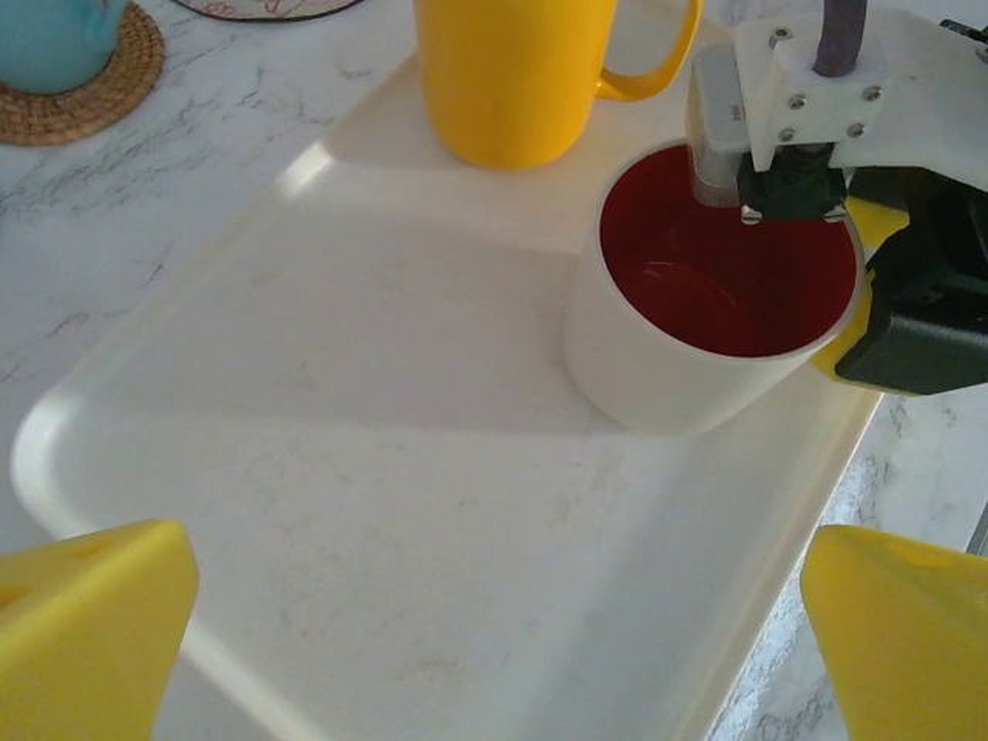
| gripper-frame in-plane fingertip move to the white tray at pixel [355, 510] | 6 cm left, 9 cm down. |
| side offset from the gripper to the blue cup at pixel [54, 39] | 21 cm left. |
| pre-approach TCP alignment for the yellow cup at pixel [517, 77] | 1 cm right, 6 cm up. |
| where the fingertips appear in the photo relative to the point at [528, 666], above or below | Above. |
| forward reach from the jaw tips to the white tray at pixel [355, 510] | 11 cm. |
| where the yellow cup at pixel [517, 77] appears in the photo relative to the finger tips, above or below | Above. |
